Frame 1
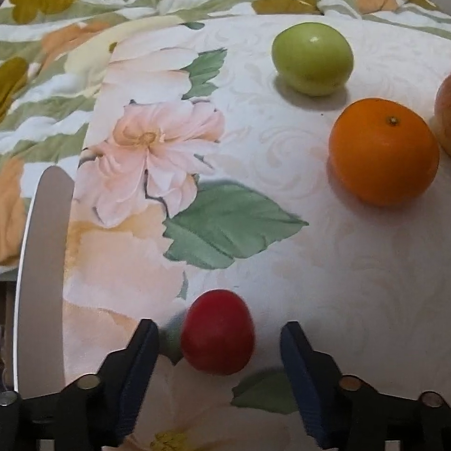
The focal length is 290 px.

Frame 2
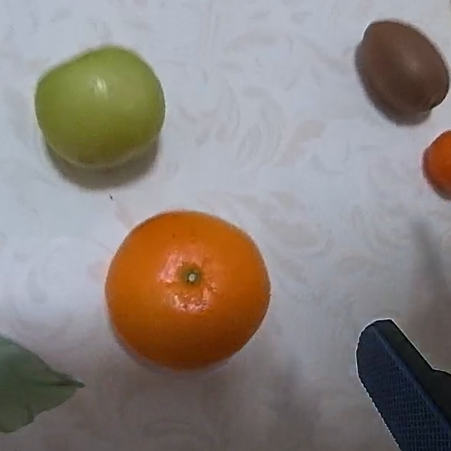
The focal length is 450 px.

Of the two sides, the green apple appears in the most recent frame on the left.
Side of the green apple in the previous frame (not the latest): right.
